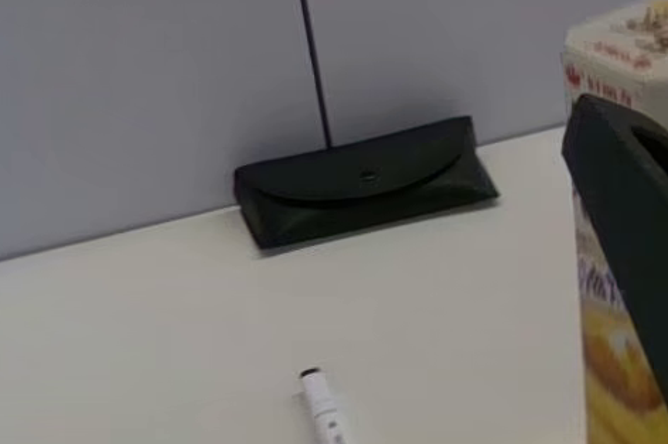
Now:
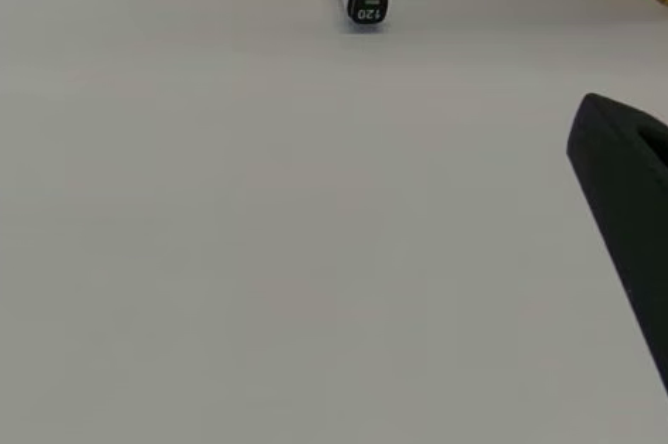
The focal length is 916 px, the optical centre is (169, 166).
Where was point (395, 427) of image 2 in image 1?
out of view
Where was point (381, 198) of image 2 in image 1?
out of view
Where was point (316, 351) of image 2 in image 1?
out of view
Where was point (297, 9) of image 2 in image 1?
out of view
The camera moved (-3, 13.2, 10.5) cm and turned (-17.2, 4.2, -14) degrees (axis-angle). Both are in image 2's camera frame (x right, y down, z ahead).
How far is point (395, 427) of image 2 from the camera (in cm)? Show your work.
Same point in image 1: out of view, so can't triangulate
Depth by eye ≈ 19.6 cm
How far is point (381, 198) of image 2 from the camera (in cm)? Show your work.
Same point in image 1: out of view, so can't triangulate
Depth by eye ≈ 24.7 cm
